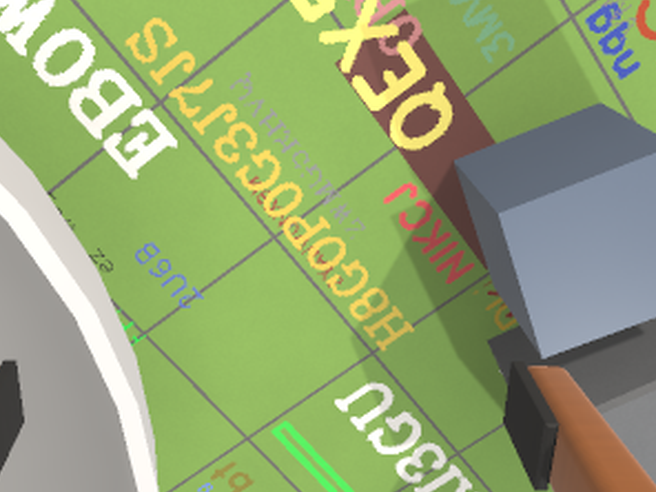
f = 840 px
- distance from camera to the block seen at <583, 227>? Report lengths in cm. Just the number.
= 15.8
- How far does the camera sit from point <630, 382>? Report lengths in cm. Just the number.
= 16.9
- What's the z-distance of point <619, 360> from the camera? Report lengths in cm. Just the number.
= 17.6
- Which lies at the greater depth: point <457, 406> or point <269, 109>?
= point <457, 406>
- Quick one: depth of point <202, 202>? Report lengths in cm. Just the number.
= 18.3
